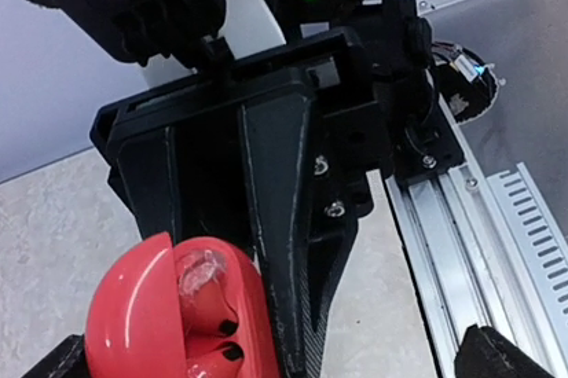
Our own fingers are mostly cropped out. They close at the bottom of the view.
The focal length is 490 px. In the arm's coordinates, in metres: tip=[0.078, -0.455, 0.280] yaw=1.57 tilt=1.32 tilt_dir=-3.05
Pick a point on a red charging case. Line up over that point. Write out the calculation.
Red charging case: pixel (154, 367)
Spot straight below the gripper: (286, 366)
Error right in the image: about -0.016 m
Error up in the image: about -0.007 m
Image right, in the arm's axes = (cos(yaw), sin(yaw)) = (cos(1.57), sin(1.57)) = (0.001, 1.000)
Image up, in the arm's axes = (-sin(yaw), cos(yaw)) = (-1.000, 0.001)
Move = error right * image right + error up * image up = -0.016 * (0.001, 1.000) + (-0.007) * (-1.000, 0.001) = (0.007, -0.016) m
Goal = tip + move = (0.078, -0.455) + (0.007, -0.016) = (0.085, -0.471) m
Length of the move = sqrt(0.007^2 + (-0.016)^2) = 0.017 m
Lined up before the move (within 0.02 m)? 0.017 < 0.02, so yes
